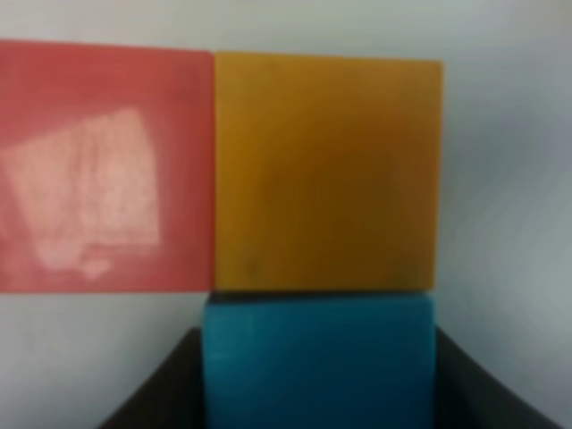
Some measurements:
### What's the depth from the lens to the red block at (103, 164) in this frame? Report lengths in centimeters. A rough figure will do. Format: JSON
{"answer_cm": 10}

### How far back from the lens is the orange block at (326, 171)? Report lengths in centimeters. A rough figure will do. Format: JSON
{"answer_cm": 10}

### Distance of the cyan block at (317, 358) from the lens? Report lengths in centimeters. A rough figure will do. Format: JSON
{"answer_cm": 10}

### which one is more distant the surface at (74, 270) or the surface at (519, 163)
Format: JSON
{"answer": "surface at (519, 163)"}

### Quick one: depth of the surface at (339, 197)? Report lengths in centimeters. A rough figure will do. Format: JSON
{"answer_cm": 10}

